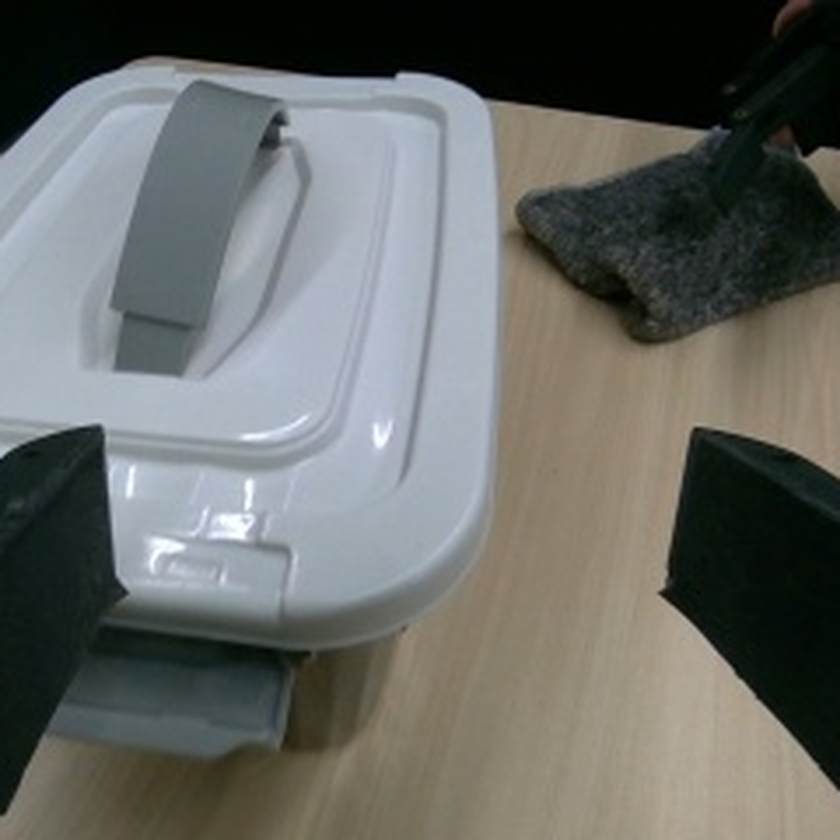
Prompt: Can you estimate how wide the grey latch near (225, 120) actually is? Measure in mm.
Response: 25 mm

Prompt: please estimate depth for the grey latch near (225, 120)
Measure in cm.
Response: 20.0 cm

